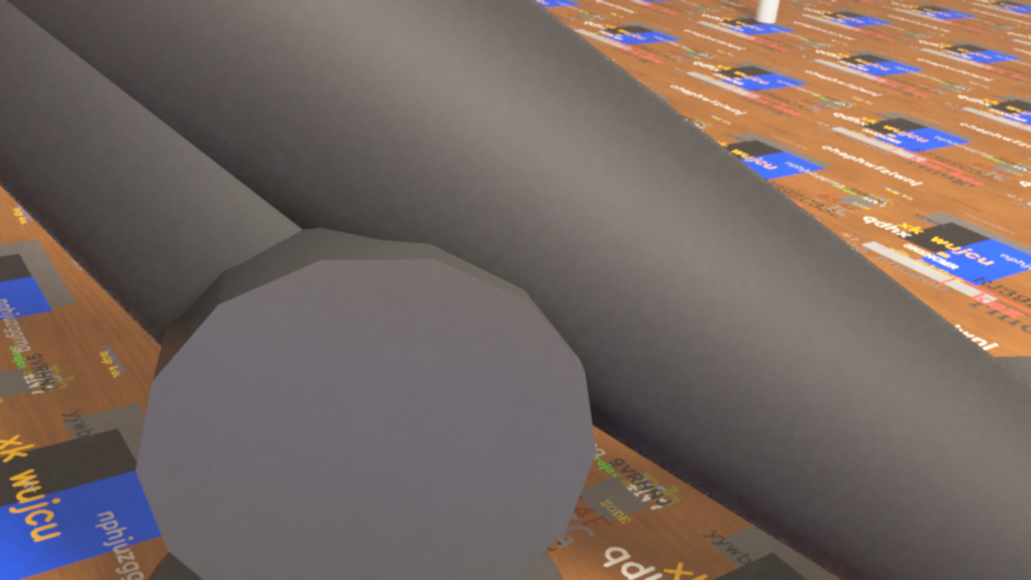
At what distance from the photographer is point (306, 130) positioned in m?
0.223

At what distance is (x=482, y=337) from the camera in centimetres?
24.2

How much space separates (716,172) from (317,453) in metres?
0.118

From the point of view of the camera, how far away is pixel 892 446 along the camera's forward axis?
0.274 meters

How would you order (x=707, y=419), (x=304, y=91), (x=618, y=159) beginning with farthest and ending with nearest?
(x=707, y=419) > (x=618, y=159) > (x=304, y=91)

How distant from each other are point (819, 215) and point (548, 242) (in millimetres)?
605

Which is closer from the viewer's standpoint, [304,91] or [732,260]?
[304,91]

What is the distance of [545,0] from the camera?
147.6 cm

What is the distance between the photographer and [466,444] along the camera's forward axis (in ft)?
0.835

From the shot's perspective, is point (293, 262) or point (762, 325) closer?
point (293, 262)

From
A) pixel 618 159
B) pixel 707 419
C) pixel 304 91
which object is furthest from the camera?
pixel 707 419

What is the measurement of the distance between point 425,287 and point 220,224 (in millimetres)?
49

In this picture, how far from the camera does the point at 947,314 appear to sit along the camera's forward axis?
2.167 feet

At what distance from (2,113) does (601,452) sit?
1.082 ft

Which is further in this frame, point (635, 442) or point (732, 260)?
point (635, 442)

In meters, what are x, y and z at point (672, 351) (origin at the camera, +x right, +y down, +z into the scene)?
(0.038, 0.015, 0.253)

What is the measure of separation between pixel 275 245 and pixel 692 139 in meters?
0.105

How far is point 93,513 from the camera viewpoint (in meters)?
0.425

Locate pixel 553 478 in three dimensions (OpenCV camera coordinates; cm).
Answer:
(1.0, 4.7, 26.3)

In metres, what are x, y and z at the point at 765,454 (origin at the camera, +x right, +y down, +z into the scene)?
(0.065, 0.042, 0.272)

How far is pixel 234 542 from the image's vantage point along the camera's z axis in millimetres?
256

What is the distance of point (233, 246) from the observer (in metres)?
0.240

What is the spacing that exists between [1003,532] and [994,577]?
0.047 feet
